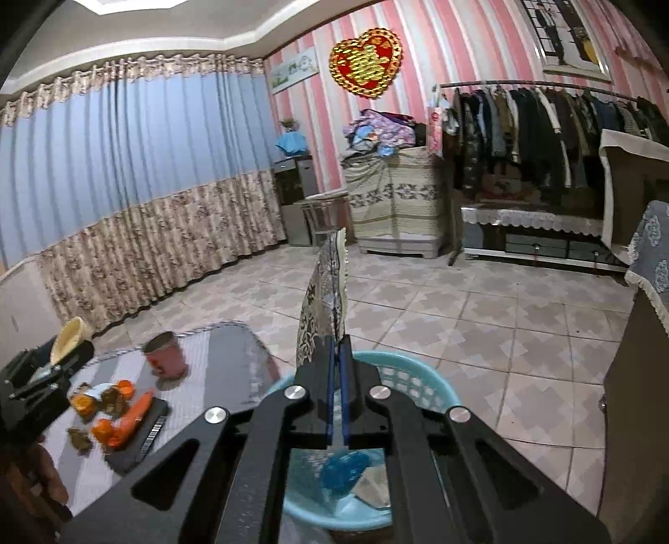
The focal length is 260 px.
Checking: how far is the light blue basket at column 418, row 383 from my camera right now?
[A] 1.1 meters
[B] 0.3 meters
[C] 0.2 meters
[D] 0.6 meters
Answer:
B
Guess how far the pink mug at column 165, row 354 is from the lens.
[A] 0.7 meters
[B] 0.4 meters
Answer:
B
Is it the case that the spot at column 345, row 137 lies farther from the camera than the striped grey table at column 218, row 356?
[A] Yes
[B] No
Answer:
A
How far does the camera sit from the spot at column 169, row 92?
[A] 2.7 meters
[B] 1.8 meters
Answer:
B
Tell me if the spot at column 243, row 246 is farther away than the spot at column 418, row 111.
[A] No
[B] Yes
Answer:
B
What distance is the spot at column 511, row 106 from the camera at?
[A] 1.1 meters
[B] 0.4 meters
[C] 0.6 meters
Answer:
A
I'd like the distance from the camera to the spot at column 261, row 294.
[A] 3.9 meters
[B] 1.9 meters
Answer:
B
What's the distance to the spot at column 349, row 84 from the camera position?
[A] 1.2 meters
[B] 3.7 meters
[C] 0.7 meters
[D] 2.1 meters
Answer:
D
